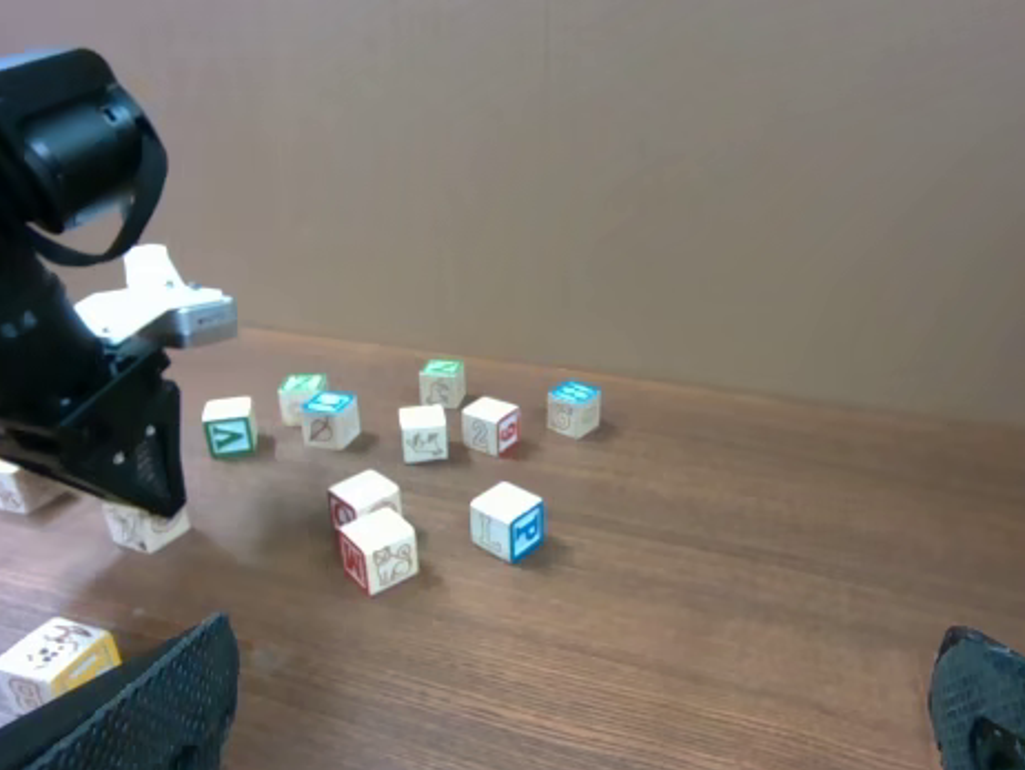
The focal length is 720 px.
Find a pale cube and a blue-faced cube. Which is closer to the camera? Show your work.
Pale cube: pixel (63, 655), depth ≈ 29.1 cm
Blue-faced cube: pixel (506, 509), depth ≈ 39.8 cm
Comparison: 29.1 < 39.8
Answer: pale cube
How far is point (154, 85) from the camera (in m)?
0.65
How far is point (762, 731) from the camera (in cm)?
30.6
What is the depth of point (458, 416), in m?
0.56
